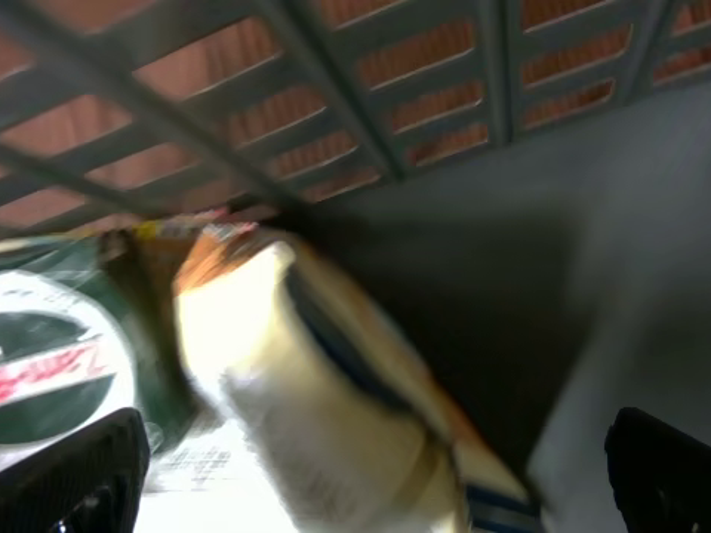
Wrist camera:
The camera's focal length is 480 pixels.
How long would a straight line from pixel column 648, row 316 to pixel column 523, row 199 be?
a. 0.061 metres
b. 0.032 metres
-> a
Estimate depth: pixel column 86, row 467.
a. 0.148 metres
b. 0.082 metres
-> b
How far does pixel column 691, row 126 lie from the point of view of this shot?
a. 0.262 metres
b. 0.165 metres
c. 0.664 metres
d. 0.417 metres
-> b
